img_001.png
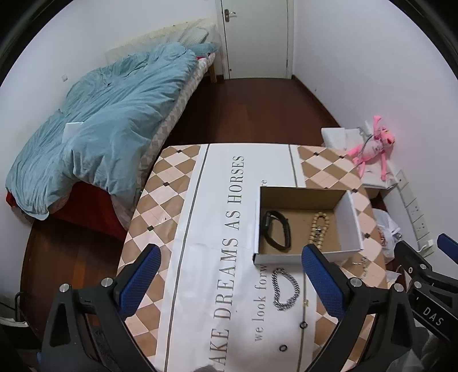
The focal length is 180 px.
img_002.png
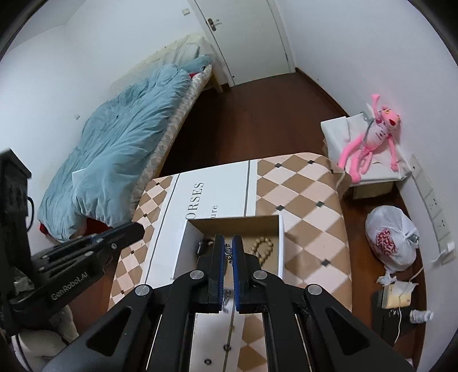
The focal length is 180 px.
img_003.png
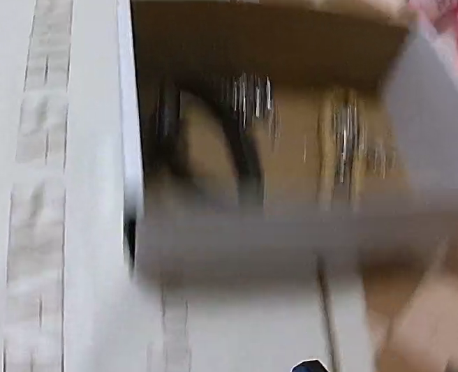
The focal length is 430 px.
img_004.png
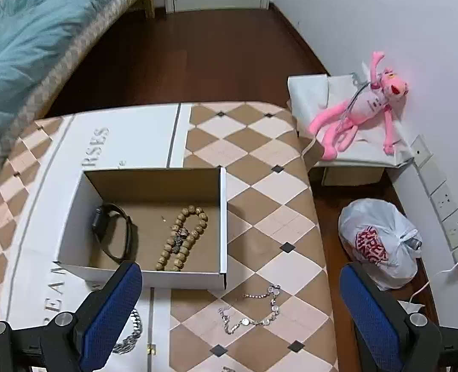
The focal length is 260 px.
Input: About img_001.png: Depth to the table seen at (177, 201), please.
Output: 0.382 metres
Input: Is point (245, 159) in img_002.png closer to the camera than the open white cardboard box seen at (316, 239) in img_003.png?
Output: no
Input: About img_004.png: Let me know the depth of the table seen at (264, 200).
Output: 0.347 metres
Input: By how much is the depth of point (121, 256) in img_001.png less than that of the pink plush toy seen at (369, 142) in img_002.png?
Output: 0.259 metres
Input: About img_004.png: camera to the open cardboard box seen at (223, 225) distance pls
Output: 0.247 metres
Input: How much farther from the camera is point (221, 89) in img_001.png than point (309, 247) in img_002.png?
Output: 1.517 metres
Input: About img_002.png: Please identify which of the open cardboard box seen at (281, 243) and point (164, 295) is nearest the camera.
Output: point (164, 295)
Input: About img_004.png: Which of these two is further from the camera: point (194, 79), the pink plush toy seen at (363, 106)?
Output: point (194, 79)
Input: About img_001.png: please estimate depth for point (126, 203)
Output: 0.413 metres
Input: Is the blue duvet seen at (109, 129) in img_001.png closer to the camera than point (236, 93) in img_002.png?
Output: yes
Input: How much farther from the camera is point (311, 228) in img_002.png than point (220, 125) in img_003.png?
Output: 0.072 metres
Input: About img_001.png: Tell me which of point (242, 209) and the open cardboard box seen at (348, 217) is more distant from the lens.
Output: point (242, 209)
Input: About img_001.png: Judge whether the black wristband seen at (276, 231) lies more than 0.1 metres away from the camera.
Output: yes
